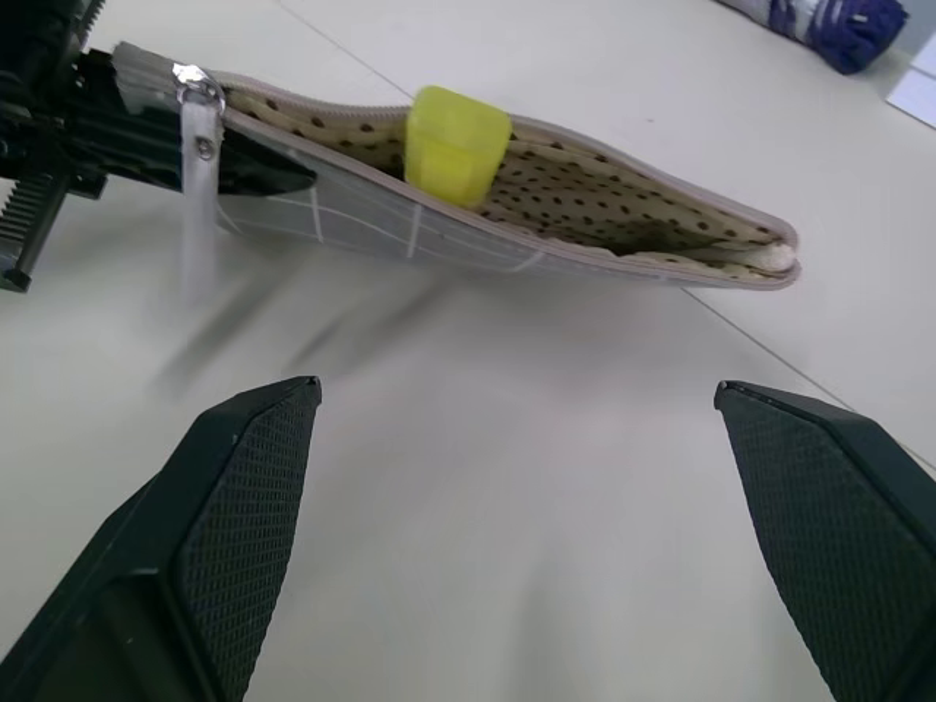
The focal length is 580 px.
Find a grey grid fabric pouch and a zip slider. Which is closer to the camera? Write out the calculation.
Grey grid fabric pouch: pixel (574, 208), depth ≈ 21.3 cm
Zip slider: pixel (199, 95), depth ≈ 15.2 cm
Depths: 15.2 < 21.3
Closer to the camera: zip slider
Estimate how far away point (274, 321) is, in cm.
23.9
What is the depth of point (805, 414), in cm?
7.8
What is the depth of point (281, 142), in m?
0.164
